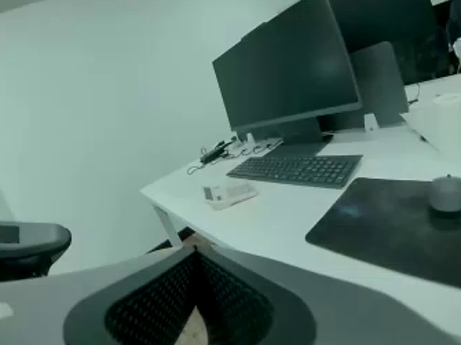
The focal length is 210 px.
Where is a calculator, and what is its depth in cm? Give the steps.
Location: (229, 195)
Endpoints: (206, 198), (257, 193)
Apparent size = sqrt((257 - 206)**2 + (198 - 193)**2) = 51 px
Physical size ~ 12.9 cm
Depth = focal length * physical size / apparent size = 210 * 12.9 / 51 = 53.1 cm
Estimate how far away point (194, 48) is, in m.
1.926
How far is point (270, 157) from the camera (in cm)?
66.5
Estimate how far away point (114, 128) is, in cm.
154.1
